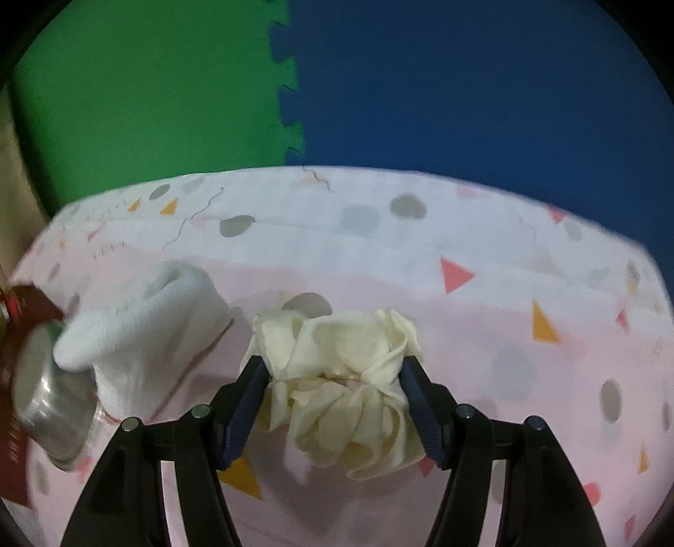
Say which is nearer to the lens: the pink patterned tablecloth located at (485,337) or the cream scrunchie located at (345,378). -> The cream scrunchie.
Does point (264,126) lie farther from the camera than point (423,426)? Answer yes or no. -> Yes.
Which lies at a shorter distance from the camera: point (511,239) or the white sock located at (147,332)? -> The white sock located at (147,332).
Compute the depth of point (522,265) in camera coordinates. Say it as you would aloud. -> Fifteen centimetres.
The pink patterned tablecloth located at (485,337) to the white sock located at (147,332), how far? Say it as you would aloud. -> Sixteen centimetres.
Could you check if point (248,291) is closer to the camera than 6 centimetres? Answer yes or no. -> No.
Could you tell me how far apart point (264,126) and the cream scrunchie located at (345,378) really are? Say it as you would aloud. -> Twenty-six centimetres.
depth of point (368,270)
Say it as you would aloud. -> Sixteen centimetres.
